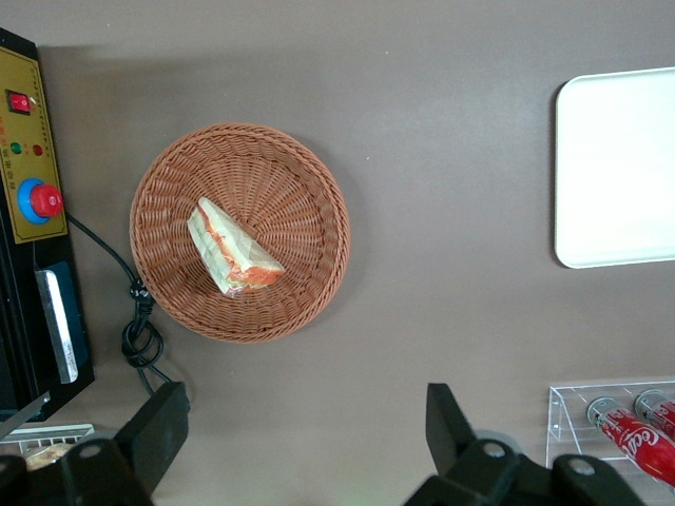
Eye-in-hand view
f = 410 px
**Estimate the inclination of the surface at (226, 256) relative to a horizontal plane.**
42°

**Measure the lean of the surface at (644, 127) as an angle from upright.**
90°

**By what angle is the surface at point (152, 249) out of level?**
60°

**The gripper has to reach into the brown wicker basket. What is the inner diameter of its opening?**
0.273 m

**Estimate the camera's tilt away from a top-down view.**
10°

